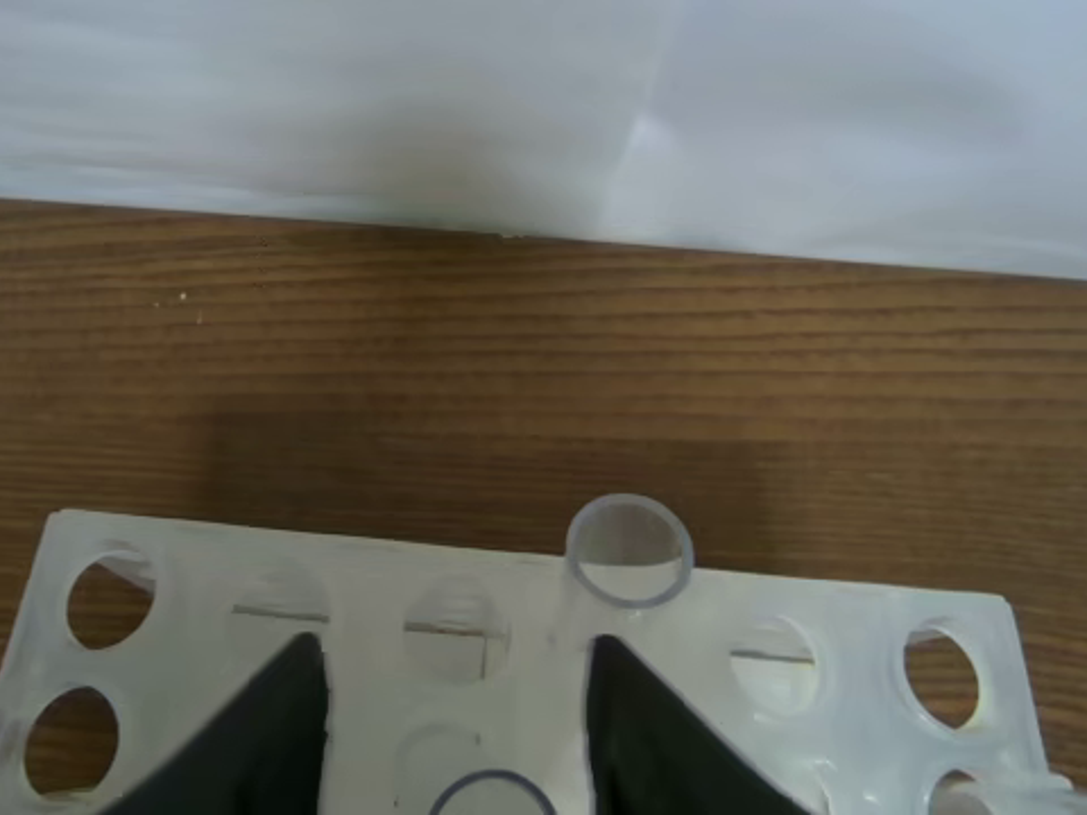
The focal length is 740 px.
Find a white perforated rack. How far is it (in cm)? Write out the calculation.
Position in the image: (454, 625)
Edges: (3, 663), (1022, 663)
Apparent span = 1022 − 3 = 1019 px
Actual span ≈ 18.4 cm
Depth = focal length × actual span / apparent span = 740 × 18.4 / 1019 = 13.4 cm
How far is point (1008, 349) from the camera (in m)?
0.263
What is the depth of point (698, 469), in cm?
24.0
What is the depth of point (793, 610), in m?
0.132
